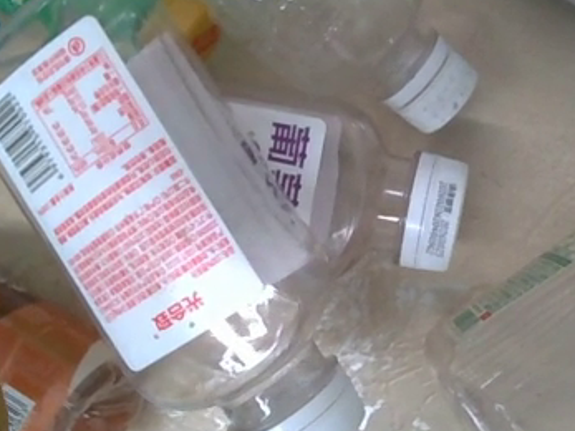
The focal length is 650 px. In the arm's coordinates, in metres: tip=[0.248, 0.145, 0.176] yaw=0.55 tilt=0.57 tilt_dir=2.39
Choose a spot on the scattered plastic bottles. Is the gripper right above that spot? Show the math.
Scattered plastic bottles: at (178, 214)
Where the gripper would land: (402, 281)
Error right in the image ≈ -0.056 m
Error up in the image ≈ 0.026 m
Image right, in the arm's axes = (cos(yaw), sin(yaw)) = (cos(0.55), sin(0.55)) = (0.853, 0.523)
Image up, in the arm's axes = (-sin(yaw), cos(yaw)) = (-0.523, 0.853)
Move = error right * image right + error up * image up = -0.056 * (0.853, 0.523) + 0.026 * (-0.523, 0.853) = (-0.061, -0.007) m
Target = tip + move = (0.248, 0.145) + (-0.061, -0.007) = (0.187, 0.138) m
Length of the move = sqrt((-0.061)^2 + (-0.007)^2) = 0.061 m
Lined up (within 0.02 m)? 0.061 >= 0.02, so no
